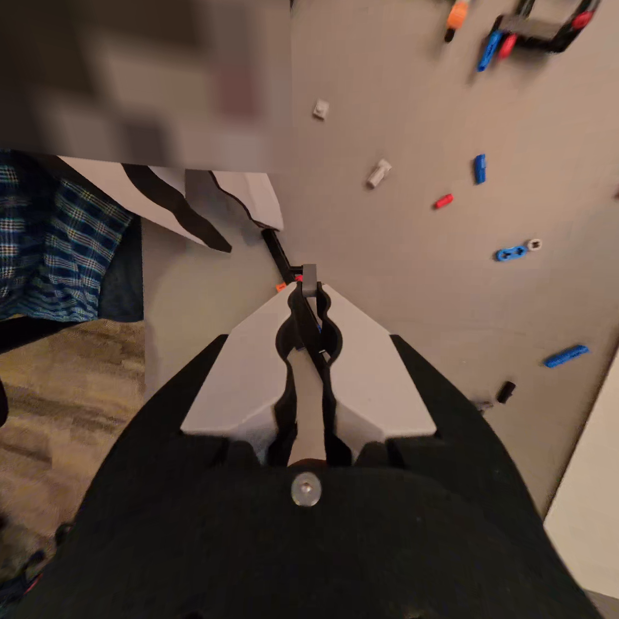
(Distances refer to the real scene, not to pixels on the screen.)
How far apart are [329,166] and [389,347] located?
14.4 cm

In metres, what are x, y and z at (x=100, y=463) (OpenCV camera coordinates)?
(-1.067, 0.786, 1.323)

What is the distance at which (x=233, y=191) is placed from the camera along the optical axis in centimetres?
13.2

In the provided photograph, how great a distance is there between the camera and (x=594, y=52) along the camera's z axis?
0.14 metres

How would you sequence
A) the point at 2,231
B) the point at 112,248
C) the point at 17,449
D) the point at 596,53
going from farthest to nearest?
the point at 17,449 → the point at 112,248 → the point at 2,231 → the point at 596,53

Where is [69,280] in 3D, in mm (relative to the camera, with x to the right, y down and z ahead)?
(-248, -30, 269)

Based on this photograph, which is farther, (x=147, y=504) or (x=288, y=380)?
(x=288, y=380)

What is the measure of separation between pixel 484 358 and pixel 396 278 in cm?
8.4

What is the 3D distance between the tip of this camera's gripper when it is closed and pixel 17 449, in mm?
2207

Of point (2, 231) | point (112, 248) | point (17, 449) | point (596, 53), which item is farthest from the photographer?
point (17, 449)

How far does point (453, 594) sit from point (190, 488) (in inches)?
1.80

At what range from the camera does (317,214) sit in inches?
7.35

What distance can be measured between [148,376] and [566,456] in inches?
13.58

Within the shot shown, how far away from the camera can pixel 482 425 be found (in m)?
0.07

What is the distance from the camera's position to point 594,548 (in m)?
0.19

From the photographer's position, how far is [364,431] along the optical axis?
0.07 m

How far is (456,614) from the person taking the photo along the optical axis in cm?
3.6

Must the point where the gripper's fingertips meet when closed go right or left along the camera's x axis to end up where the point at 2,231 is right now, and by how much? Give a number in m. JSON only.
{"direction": "left", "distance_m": 0.234}

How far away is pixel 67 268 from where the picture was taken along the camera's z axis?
0.856ft

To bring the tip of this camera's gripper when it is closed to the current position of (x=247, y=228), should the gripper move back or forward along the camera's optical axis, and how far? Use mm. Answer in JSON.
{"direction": "forward", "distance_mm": 46}

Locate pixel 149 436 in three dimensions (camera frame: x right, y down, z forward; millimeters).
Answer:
(-38, 30, 62)

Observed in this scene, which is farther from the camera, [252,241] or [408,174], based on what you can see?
[252,241]

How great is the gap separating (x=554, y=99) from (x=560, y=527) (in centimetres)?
29.1

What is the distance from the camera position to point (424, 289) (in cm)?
18.3

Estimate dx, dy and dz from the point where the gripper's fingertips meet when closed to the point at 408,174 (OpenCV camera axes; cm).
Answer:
(6.4, -7.4, 1.8)

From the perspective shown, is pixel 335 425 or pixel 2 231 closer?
pixel 335 425

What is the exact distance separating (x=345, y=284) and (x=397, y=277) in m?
0.04
